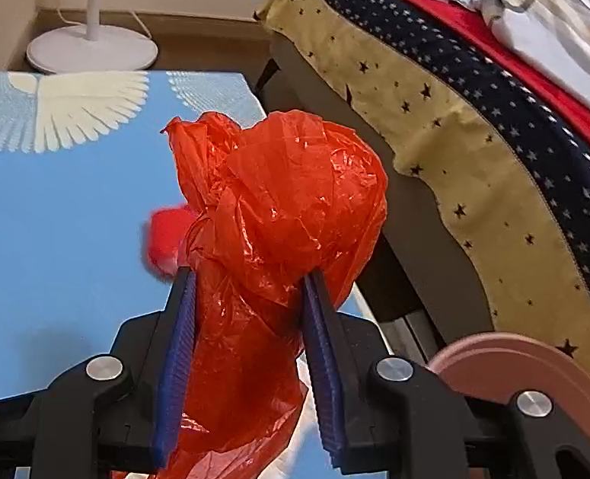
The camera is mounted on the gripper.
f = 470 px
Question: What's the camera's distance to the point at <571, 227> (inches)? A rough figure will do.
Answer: 16 in

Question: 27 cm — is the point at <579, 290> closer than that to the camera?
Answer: no

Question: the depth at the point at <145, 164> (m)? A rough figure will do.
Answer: 0.41 m

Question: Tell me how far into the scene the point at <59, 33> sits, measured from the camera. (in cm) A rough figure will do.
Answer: 118 cm

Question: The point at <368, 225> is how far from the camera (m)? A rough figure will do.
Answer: 0.13 m

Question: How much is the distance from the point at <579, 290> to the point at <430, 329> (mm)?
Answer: 285 mm

